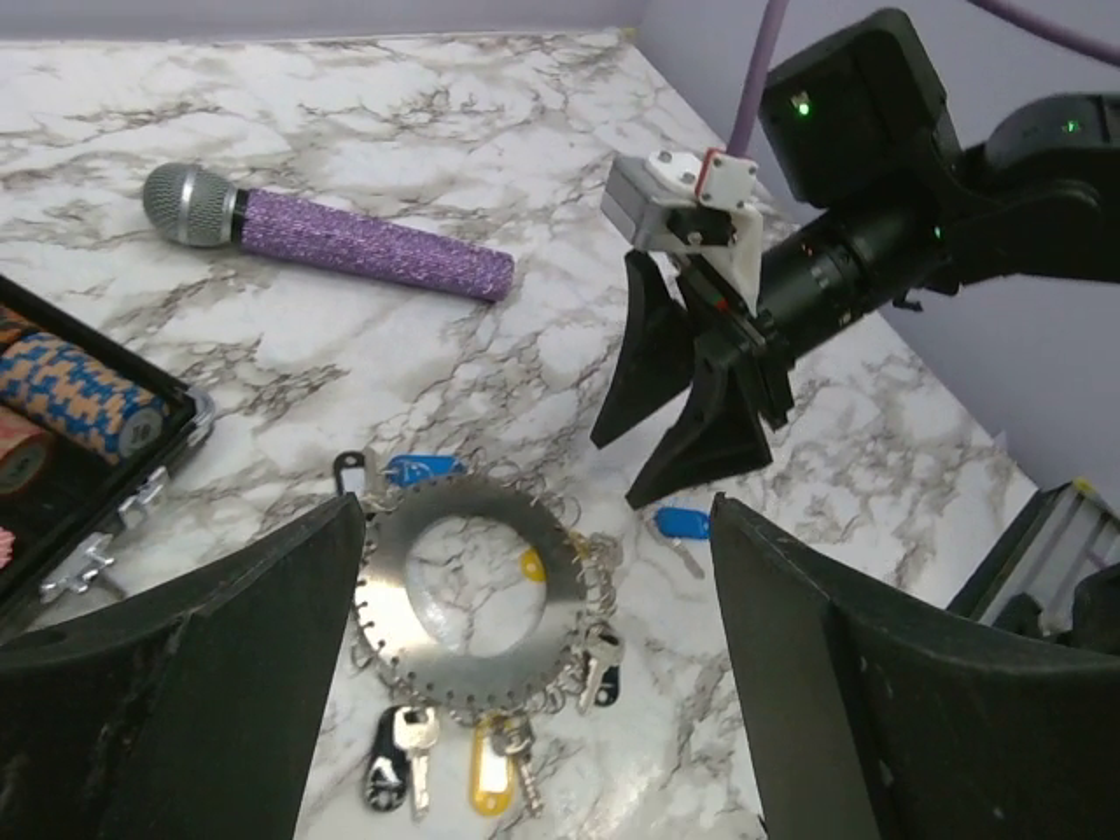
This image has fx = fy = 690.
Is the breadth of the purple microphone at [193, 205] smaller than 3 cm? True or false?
False.
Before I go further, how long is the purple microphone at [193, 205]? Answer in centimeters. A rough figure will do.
24 cm.
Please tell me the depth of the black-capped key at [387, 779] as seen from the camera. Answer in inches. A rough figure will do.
13 in.
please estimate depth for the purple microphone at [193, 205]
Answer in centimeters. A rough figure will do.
41 cm.
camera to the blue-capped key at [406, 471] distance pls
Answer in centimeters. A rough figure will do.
42 cm.
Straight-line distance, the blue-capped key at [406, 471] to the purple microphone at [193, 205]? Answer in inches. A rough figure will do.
8 in.
